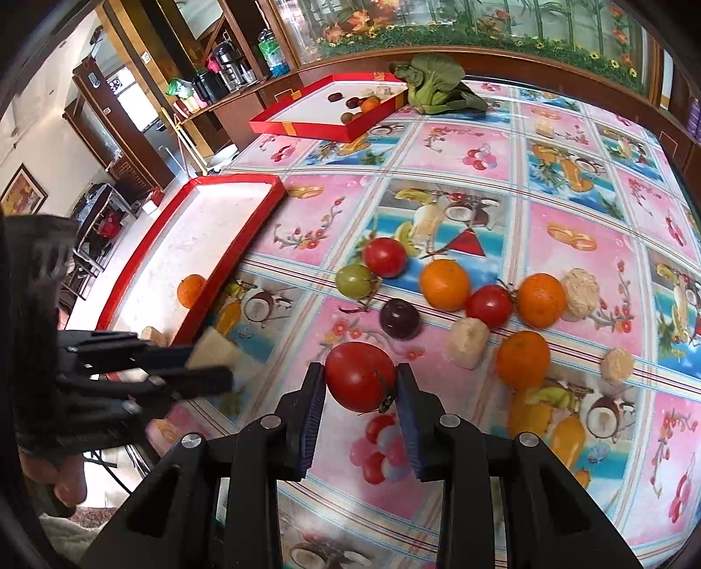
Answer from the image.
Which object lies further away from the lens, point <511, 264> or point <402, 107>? Point <402, 107>
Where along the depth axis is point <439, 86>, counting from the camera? About 28.3 centimeters
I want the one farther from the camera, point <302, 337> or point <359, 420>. Point <302, 337>
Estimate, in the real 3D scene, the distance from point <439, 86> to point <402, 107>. About 9.3 centimeters
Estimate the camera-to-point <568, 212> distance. About 19.0 centimeters
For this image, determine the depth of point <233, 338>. About 21.8 centimeters
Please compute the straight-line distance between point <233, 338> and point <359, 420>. About 13.1 centimeters
